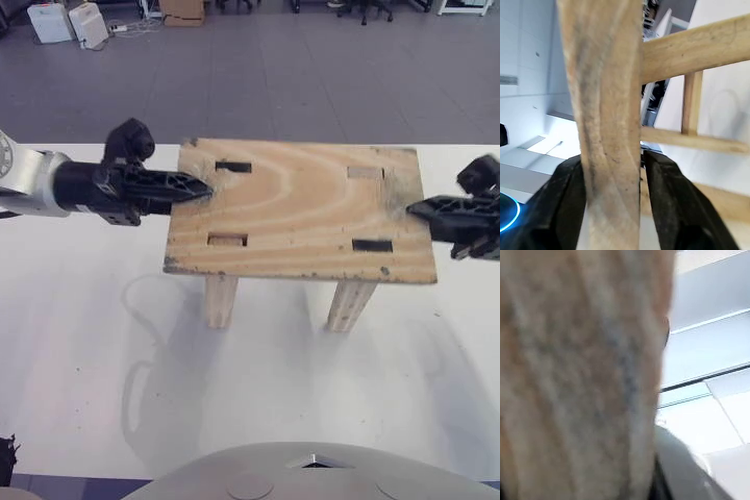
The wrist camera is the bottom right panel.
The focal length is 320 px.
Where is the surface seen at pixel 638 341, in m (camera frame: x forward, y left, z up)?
(0.057, -0.002, 0.005)

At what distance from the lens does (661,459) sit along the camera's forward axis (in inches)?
2.61

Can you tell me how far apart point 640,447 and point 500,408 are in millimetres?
26

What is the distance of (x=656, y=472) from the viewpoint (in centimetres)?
6.4

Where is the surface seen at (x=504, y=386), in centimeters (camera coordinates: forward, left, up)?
(5.2, 2.0, -0.2)

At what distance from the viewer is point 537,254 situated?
0.050 metres

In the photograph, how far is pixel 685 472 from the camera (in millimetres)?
65

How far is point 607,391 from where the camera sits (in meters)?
0.056

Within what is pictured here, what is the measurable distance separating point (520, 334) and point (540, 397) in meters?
0.011

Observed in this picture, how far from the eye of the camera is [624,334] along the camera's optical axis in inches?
2.21

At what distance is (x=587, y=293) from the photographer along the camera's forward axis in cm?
5.4

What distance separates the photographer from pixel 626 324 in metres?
0.056

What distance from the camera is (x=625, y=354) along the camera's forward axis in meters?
0.056

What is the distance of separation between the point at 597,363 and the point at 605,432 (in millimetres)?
12

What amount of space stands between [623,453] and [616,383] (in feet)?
0.043

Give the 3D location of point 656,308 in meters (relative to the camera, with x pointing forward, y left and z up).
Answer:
(0.057, -0.005, 0.011)
